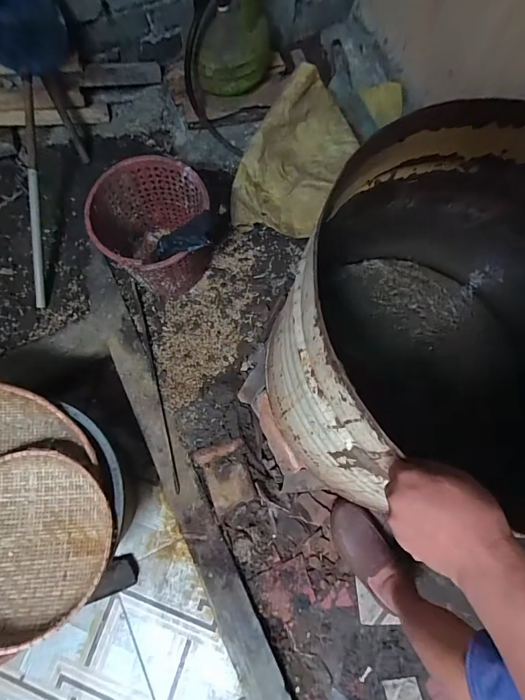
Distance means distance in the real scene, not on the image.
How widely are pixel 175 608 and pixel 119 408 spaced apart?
1.912 feet

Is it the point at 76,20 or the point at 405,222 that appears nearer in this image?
the point at 405,222

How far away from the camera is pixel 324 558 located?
93.1 cm

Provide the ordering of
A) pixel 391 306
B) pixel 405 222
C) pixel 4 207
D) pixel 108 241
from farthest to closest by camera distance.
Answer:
1. pixel 4 207
2. pixel 108 241
3. pixel 391 306
4. pixel 405 222

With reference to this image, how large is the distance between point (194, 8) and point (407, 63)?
65.3 cm

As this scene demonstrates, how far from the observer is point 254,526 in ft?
3.029

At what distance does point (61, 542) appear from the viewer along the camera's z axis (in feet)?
2.544

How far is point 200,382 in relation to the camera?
3.297 feet

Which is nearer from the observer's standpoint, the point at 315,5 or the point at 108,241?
the point at 108,241

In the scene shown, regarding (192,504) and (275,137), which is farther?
(275,137)

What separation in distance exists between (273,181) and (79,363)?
2.683 ft

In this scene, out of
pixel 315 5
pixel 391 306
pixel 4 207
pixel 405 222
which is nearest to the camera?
pixel 405 222

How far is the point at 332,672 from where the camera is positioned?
0.863 meters

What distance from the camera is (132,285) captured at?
3.505 ft

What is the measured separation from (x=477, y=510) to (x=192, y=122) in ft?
4.210

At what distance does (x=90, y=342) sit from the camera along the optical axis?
1.047m

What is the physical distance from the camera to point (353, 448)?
48.8 centimetres

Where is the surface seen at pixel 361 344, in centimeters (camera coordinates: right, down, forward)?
(22.0, -0.9, 88.4)

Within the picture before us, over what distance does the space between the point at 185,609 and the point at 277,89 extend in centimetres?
155.9

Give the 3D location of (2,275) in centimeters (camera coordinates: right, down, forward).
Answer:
(-77.0, -21.8, 107.4)

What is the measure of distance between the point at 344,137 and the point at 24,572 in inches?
58.29

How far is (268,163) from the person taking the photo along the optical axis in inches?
46.18

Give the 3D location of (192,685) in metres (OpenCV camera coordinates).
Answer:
(-0.181, 0.852, 0.924)
